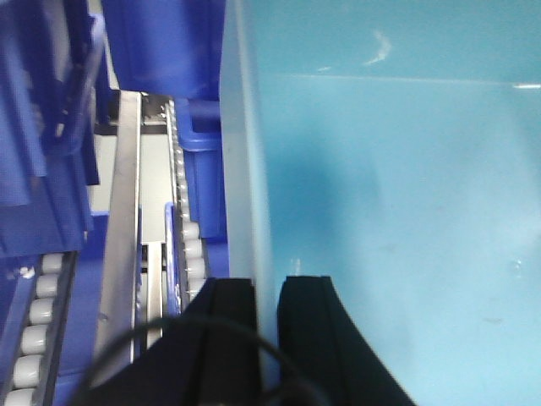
Q: Can you see a pale sky-blue bin? (Y/N)
A: Y
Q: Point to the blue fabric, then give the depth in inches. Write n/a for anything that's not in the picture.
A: n/a
